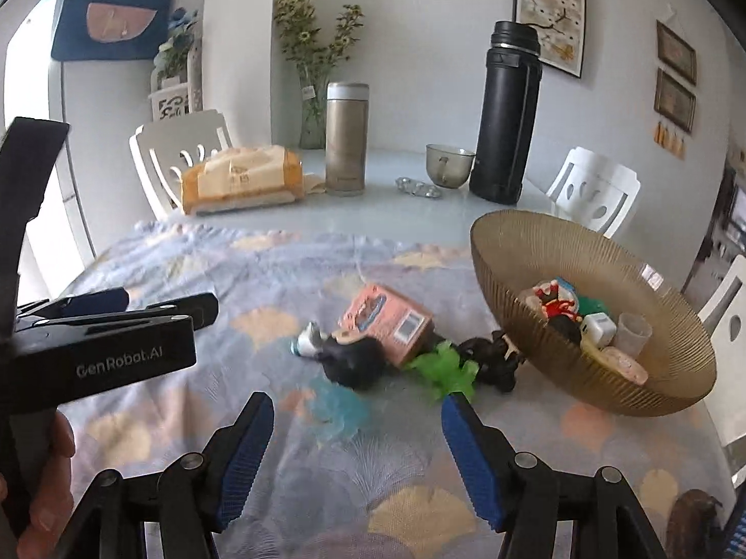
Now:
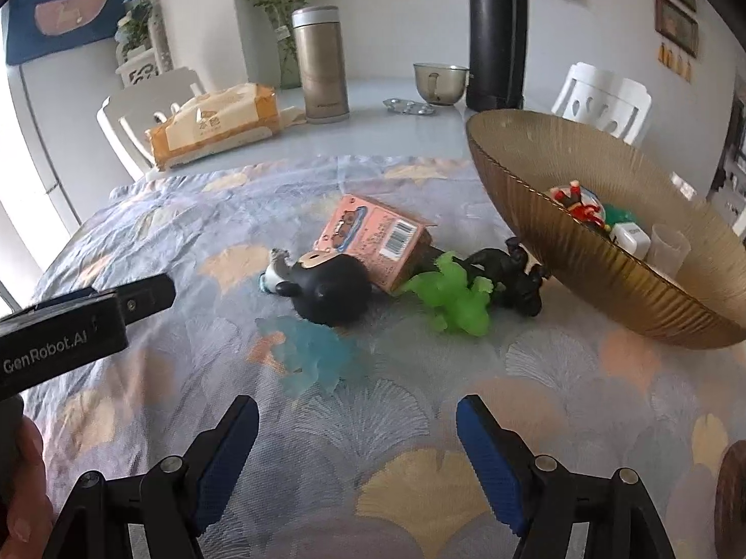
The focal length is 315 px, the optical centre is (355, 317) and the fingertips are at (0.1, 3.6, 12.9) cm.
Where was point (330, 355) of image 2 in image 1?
[352, 411]
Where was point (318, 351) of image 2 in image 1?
[344, 408]
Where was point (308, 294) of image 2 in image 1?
[340, 364]
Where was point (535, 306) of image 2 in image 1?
[510, 384]
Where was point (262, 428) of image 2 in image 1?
[292, 461]
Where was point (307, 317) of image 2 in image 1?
[335, 380]
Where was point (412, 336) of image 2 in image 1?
[414, 402]
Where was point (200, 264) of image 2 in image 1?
[233, 318]
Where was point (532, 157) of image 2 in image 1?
[521, 253]
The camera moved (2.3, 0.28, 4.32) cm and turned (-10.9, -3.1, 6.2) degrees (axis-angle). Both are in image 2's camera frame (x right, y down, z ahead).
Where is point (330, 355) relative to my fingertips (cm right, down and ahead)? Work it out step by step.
Same point in image 1: (352, 411)
Lens distortion: small
With the camera's turn undone = (352, 411) rotated by (10.9, 3.1, -6.2) degrees = (376, 348)
Shift in x = 376 − 330 = 46 px
Pixels from centre = 376 − 355 = 21 px
Depth = (focal length × move right − pixels from centre × move ahead) / shift = (315 × 2.3 − 21 × 4.32) / 46 = (724.5 − 90.72) / 46 = 633.78 / 46 = 13.8 cm
Right of the camera = (x − centre x) × depth / focal length = (330 − 355) × 13.8 / 315 = -1.1 cm
Down from the camera = (y − centre y) × depth / focal length = (355 − 317) × 13.8 / 315 = 1.7 cm
Offset = (right, down, depth) − fingertips = (-1.1, 1.7, 13.8) − (0.1, 3.6, 12.9) = (-1.2, -1.9, 0.9) cm
Between the fingers? maybe
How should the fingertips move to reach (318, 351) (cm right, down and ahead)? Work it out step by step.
Same point in image 1: (344, 408)
Lens distortion: small
With the camera's turn undone = (344, 408) rotated by (10.9, 3.1, -6.2) degrees = (368, 346)
Shift in x = 368 − 318 = 50 px
Pixels from centre = 368 − 355 = 13 px
Depth = (focal length × move right − pixels from centre × move ahead) / shift = (315 × 2.3 − 13 × 4.32) / 50 = (724.5 − 56.16) / 50 = 668.34 / 50 = 13.4 cm
Right of the camera = (x − centre x) × depth / focal length = (318 − 355) × 13.4 / 315 = -1.6 cm
Down from the camera = (y − centre y) × depth / focal length = (351 − 317) × 13.4 / 315 = 1.4 cm
Offset = (right, down, depth) − fingertips = (-1.6, 1.4, 13.4) − (0.1, 3.6, 12.9) = (-1.7, -2.2, 0.5) cm
Between the fingers? no
